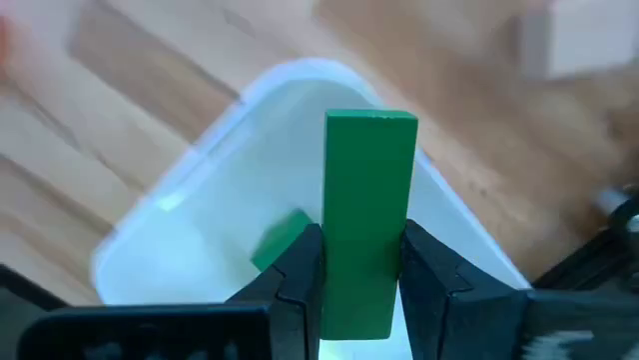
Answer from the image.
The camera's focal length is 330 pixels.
Input: versus the green block at column 371, row 135, is the white plastic bin at column 310, row 86 farther or closer in camera depth?
Output: farther
Input: Can you confirm whether the green block at column 371, row 135 is narrower than 5cm? Reply YES or NO.
Output: YES
